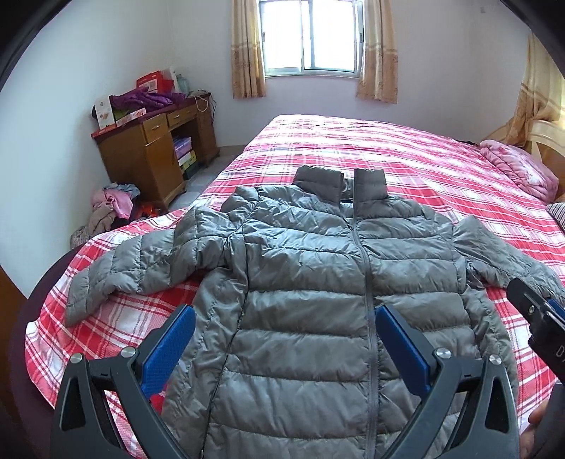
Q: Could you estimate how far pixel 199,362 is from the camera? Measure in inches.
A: 8.0
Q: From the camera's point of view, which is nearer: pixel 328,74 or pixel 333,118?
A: pixel 333,118
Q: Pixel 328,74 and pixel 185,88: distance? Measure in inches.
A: 61.1
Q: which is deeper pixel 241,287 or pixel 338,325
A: pixel 241,287
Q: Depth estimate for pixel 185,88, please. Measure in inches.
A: 70.0
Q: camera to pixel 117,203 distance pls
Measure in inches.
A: 46.3
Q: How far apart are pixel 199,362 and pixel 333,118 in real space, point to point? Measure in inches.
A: 58.0
